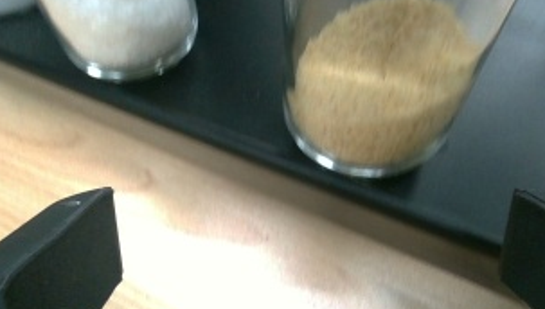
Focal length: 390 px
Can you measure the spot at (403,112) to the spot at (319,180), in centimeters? 4
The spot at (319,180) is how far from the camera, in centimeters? 14
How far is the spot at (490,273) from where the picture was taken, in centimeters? 13
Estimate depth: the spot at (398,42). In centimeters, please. 10
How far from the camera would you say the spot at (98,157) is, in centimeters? 16
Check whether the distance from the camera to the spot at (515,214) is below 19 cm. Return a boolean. True
